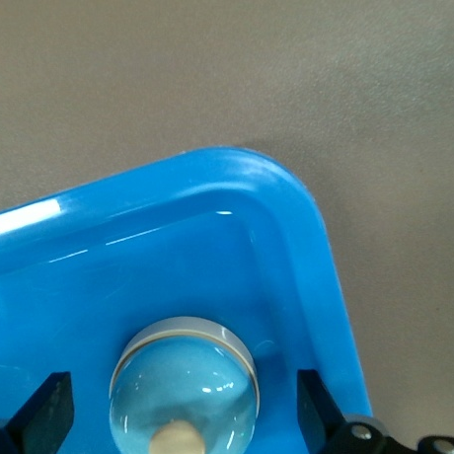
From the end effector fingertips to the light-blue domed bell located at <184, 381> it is 27 mm.
